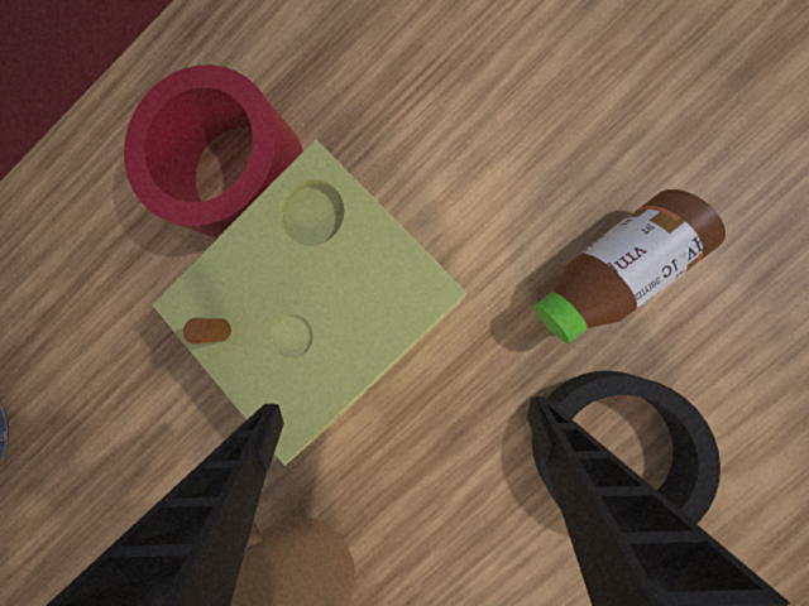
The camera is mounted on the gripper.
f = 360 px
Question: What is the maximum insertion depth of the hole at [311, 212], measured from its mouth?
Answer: 0.8 cm

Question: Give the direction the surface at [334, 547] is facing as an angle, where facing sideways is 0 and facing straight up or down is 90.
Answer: 2 degrees

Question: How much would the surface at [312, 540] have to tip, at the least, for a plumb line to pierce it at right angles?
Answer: 88 degrees

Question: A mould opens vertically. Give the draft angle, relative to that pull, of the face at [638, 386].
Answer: 90 degrees

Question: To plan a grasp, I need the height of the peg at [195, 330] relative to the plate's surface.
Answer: 2.1 cm

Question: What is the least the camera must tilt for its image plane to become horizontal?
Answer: 8 degrees

